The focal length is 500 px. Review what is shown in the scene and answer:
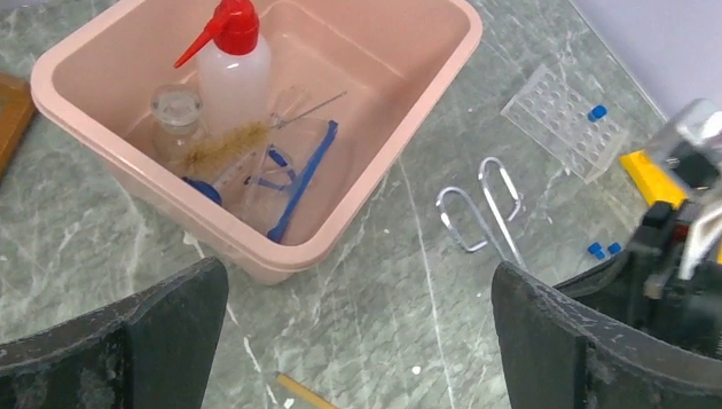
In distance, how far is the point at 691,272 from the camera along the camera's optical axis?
235 millimetres

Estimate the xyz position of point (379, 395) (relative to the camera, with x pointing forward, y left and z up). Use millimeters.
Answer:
(412, -16, -161)

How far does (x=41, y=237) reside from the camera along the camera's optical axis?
1.321ft

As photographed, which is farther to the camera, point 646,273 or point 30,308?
point 30,308

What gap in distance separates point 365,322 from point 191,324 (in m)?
0.325

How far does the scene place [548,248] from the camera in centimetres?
51.5

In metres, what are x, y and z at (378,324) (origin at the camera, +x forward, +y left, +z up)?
(0.437, -0.016, -0.107)

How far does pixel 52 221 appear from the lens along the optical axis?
1.344ft

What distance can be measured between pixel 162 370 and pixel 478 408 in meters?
0.380

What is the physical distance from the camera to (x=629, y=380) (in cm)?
6.7

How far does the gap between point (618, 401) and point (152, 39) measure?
390mm

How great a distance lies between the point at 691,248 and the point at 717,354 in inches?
2.17

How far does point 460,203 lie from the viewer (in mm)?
512

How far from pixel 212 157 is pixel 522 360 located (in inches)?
13.54

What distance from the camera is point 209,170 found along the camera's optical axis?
419 millimetres

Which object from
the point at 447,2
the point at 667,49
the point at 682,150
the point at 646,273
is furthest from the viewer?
the point at 667,49

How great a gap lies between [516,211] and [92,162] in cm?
41.3

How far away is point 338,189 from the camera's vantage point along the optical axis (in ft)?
1.568

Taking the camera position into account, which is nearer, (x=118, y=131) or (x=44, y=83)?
(x=44, y=83)

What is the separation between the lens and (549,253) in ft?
1.678

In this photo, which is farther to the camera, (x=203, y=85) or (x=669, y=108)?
(x=669, y=108)

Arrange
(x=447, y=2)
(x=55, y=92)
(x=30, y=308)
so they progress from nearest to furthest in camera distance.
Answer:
(x=55, y=92) → (x=30, y=308) → (x=447, y=2)

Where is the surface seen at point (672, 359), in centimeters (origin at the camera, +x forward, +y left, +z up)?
(7.6, -4.9, -2.5)
